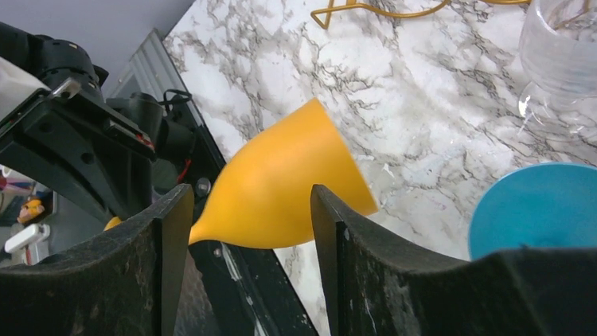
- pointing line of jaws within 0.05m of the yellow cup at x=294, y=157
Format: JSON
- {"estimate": true}
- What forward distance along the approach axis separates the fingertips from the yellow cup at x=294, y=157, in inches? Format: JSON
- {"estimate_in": 1.6}
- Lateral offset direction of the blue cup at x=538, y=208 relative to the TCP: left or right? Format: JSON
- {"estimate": "right"}
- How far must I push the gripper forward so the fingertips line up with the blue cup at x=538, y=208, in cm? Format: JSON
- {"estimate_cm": 3.3}
